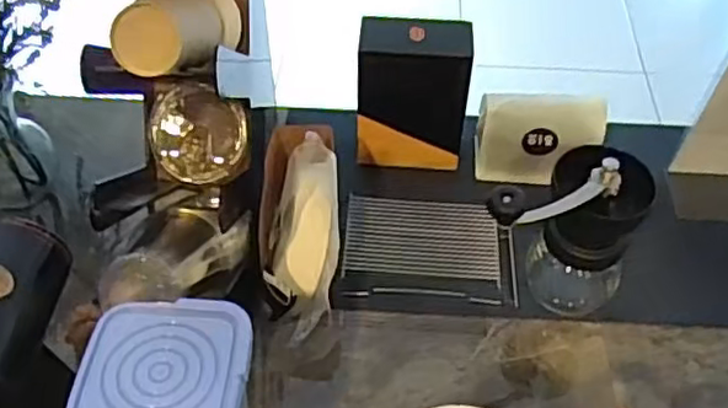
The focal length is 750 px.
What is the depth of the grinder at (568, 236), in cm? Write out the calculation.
Opposite edges: (525, 262), (655, 195)
Physical size ≈ 13.1 cm
Apparent size = √((655 − 525)² + (262 − 195)²) = 146 px
Distance from the camera = focal length × physical size / apparent size = 750 × 13.1 / 146 = 67.3 cm
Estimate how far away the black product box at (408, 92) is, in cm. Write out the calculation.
Opposite edges: (413, 18), (413, 168)
Physical size ≈ 16.4 cm
Apparent size = 168 − 18 = 150 px
Distance from the camera = focal length × physical size / apparent size = 750 × 16.4 / 150 = 82.0 cm
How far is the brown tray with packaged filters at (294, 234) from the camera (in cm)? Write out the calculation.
Opposite edges: (300, 126), (300, 343)
Physical size ≈ 20.6 cm
Apparent size = 343 − 126 = 217 px
Distance from the camera = focal length × physical size / apparent size = 750 × 20.6 / 217 = 71.2 cm
